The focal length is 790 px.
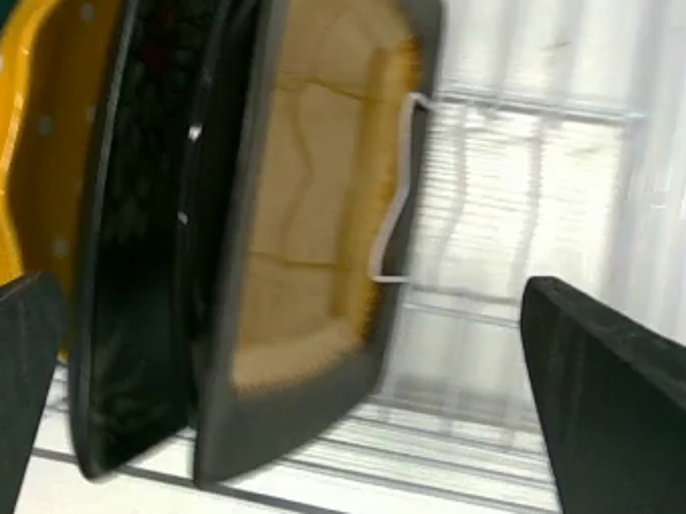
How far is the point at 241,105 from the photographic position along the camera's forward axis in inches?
8.49

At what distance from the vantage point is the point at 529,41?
0.407 meters

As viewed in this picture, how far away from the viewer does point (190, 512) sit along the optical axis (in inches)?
17.25

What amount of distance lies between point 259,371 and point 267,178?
6.5 cm

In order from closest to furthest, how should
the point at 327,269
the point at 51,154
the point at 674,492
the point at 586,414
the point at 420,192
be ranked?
the point at 674,492 < the point at 586,414 < the point at 51,154 < the point at 327,269 < the point at 420,192

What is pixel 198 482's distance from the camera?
218 mm

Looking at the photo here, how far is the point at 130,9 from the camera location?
21.3cm

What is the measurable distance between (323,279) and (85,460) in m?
0.125

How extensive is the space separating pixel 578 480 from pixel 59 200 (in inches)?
7.51

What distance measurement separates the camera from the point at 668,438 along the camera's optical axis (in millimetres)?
91

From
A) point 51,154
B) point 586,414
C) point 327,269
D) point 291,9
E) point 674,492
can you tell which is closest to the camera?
point 674,492

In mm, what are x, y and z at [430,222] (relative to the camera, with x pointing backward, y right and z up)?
(-416, 46, 18)

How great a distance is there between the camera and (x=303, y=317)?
304mm

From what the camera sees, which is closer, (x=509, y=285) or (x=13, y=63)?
(x=13, y=63)

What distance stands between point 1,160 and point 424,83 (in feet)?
0.686

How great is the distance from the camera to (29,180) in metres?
0.244

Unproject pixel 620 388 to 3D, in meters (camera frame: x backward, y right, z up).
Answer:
(-0.105, 0.036, -0.017)

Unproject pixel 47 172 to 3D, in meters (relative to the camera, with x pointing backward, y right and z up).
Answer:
(-0.249, -0.095, 0.027)

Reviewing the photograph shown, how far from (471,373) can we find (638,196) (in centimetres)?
12.5

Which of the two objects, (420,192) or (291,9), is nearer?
(291,9)

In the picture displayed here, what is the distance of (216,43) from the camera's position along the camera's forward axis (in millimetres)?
205

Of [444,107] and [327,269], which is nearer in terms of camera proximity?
[327,269]

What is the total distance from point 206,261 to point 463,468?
251mm
